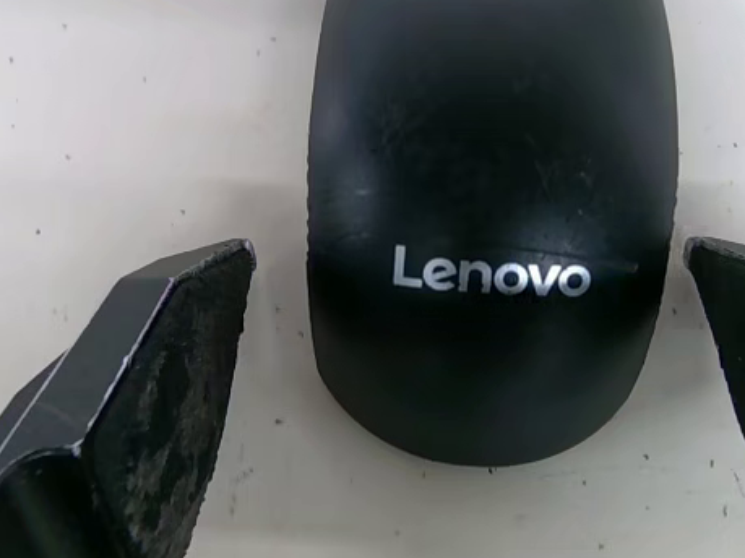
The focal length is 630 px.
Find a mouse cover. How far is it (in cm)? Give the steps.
Pixel: (489, 146)
Opposite edges: (309, 148), (677, 168)
Size in pixels = √((677 - 309)² + (168 - 148)²) = 369 px
True size ≈ 5.6 cm
Depth = focal length · true size / size in pixels = 630 · 5.6 / 369 = 9.6 cm
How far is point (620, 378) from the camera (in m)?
0.093
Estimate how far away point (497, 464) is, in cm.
9.0
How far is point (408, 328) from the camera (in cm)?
8.7
